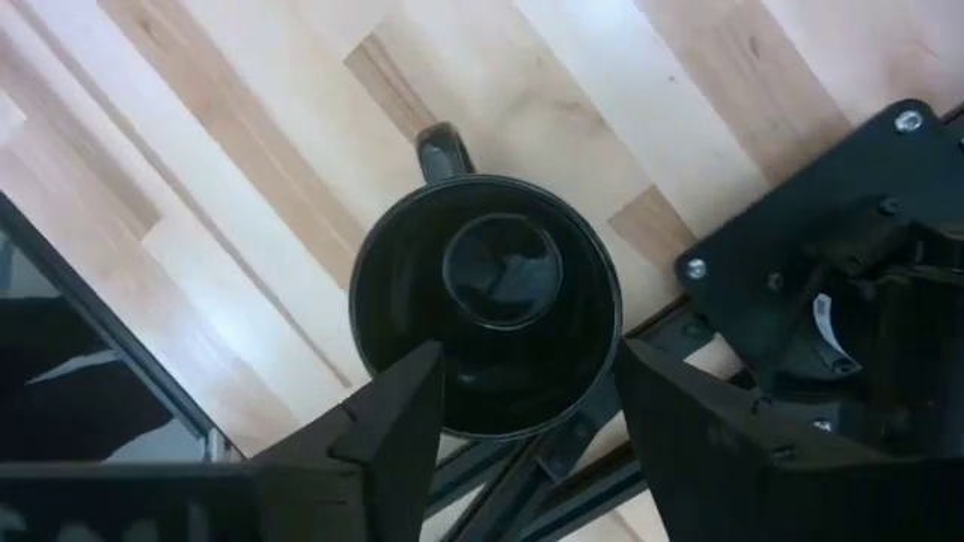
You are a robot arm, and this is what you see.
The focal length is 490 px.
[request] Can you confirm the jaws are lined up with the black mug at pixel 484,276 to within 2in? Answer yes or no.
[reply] Yes.
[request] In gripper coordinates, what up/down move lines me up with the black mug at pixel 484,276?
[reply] Down by 1.5in.
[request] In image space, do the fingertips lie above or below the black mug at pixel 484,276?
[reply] Below.
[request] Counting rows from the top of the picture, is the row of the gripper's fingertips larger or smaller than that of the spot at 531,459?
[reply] Smaller.
